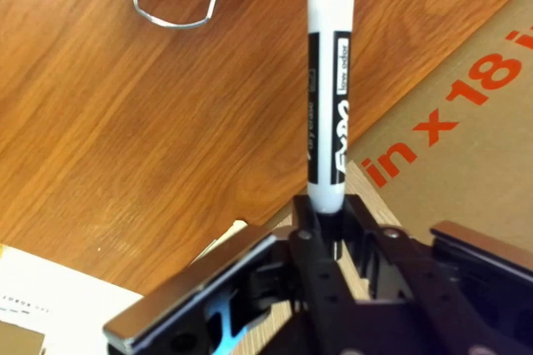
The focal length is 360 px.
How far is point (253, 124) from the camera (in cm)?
25.1
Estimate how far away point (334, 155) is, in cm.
15.0
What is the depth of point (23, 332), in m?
1.226
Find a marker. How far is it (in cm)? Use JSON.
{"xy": [329, 108], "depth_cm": 14.3}
